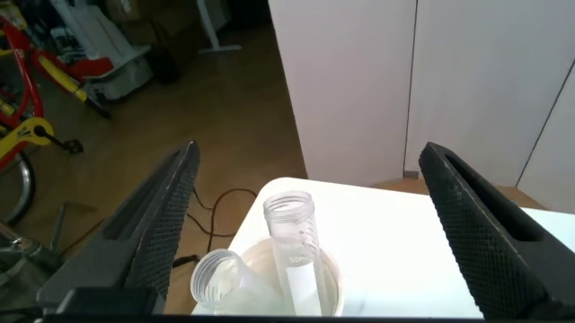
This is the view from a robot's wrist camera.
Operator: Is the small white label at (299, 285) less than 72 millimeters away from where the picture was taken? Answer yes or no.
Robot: no
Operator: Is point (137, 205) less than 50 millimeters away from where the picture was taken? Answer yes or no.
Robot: no
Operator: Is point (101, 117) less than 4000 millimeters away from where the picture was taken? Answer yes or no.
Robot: yes
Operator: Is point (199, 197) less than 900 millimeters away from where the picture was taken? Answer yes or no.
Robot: no
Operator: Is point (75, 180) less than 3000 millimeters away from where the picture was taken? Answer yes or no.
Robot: yes
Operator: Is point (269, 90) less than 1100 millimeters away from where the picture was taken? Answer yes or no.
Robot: no
